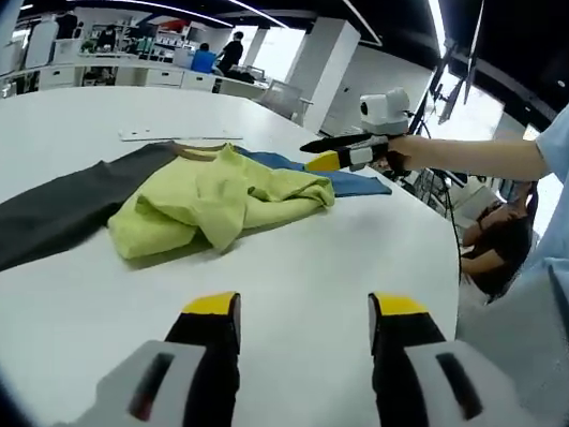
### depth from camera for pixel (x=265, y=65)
520.1 cm

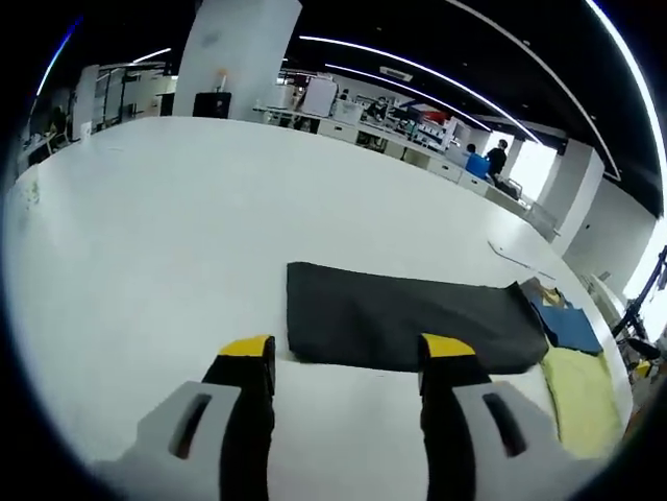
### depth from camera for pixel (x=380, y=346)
14.4 cm

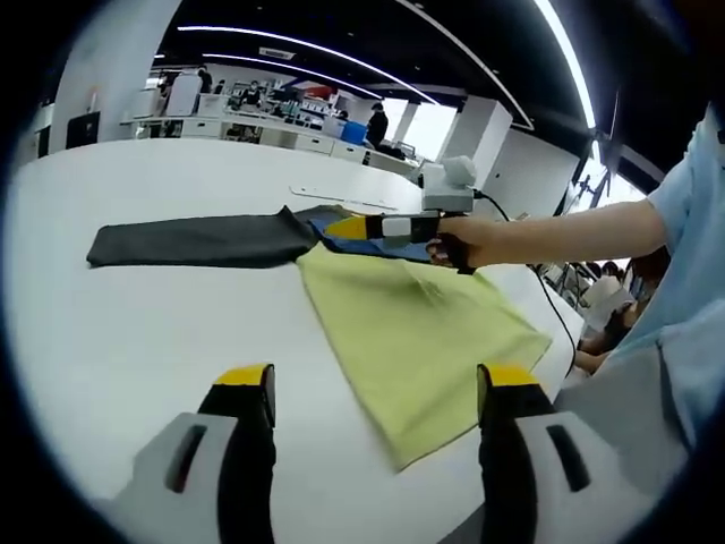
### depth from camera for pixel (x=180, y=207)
28.0 cm

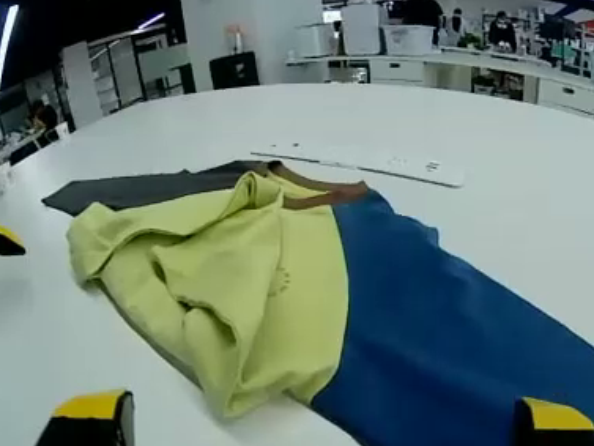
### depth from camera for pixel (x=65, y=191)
51.9 cm

